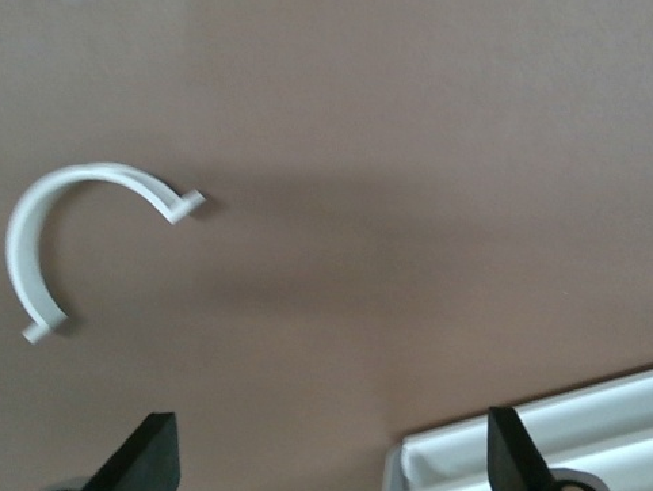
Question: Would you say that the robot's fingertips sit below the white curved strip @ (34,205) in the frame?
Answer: Yes.

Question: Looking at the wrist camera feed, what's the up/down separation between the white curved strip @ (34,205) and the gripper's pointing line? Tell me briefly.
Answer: A correction of 52 mm up.

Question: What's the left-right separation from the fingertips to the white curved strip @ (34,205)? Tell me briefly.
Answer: 262 mm left, approximately.

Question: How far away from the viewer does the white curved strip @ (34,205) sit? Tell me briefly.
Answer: It's roughly 424 mm from the lens.

